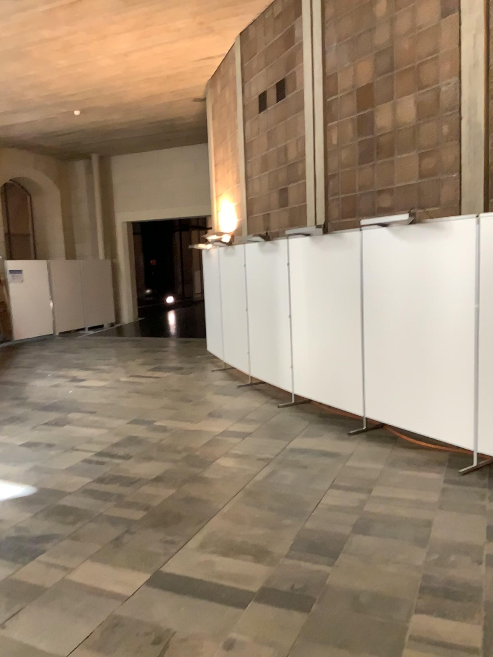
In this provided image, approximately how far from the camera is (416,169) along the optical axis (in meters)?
4.89

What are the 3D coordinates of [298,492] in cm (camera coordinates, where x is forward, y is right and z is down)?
(391, 37, 122)

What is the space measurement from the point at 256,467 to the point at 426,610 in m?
1.98

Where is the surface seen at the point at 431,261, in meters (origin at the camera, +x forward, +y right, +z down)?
(4.48, 1.52, -0.49)

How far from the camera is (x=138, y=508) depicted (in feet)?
12.3

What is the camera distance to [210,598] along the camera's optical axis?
276 centimetres

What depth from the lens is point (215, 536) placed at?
3346 mm

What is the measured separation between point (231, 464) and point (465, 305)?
2.24 m

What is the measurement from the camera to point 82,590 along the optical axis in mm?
2857

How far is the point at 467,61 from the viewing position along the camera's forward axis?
428 centimetres

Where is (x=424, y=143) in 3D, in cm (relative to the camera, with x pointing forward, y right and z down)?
(482, 157, -156)

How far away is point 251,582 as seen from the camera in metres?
2.87

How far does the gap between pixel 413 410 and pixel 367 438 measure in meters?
0.50

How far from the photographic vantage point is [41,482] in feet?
13.9

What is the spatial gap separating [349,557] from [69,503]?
200cm

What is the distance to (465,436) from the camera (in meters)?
4.32

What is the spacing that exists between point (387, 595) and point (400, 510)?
0.93 metres
